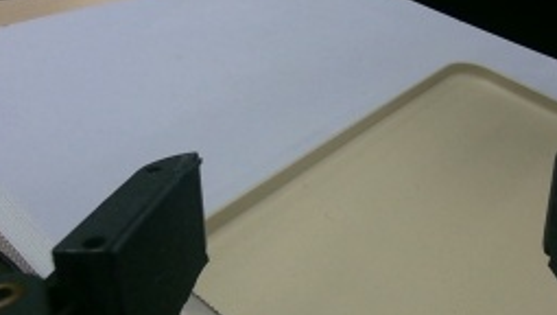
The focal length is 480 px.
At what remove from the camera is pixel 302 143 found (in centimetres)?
35.9

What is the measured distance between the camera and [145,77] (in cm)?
40.5

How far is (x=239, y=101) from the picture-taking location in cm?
39.4

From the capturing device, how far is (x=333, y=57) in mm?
468

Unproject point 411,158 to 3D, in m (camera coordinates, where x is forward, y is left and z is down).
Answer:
(0.348, -0.101, 0.001)

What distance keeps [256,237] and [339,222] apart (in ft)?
0.173

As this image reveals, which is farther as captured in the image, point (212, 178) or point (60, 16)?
point (60, 16)

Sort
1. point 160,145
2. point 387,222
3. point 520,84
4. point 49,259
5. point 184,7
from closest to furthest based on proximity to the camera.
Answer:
point 49,259 < point 387,222 < point 160,145 < point 520,84 < point 184,7

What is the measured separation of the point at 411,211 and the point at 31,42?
13.64 inches

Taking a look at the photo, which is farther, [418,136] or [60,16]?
[60,16]

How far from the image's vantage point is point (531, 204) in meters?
0.317

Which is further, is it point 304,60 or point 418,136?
point 304,60

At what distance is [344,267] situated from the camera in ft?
0.871

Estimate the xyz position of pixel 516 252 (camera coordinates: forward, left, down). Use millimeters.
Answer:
(282, -149, 60)

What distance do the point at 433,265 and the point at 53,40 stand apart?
367 millimetres

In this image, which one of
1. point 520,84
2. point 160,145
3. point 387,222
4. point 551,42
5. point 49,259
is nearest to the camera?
point 49,259

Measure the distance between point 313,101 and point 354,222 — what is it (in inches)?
5.64

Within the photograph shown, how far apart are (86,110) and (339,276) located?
22.4cm

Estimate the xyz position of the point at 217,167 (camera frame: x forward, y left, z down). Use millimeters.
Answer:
(329, 40, 6)

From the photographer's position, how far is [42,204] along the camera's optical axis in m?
0.289

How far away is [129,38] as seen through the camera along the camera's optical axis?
453 mm

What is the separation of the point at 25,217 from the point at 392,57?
1.154ft

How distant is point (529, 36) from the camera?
29.24 inches
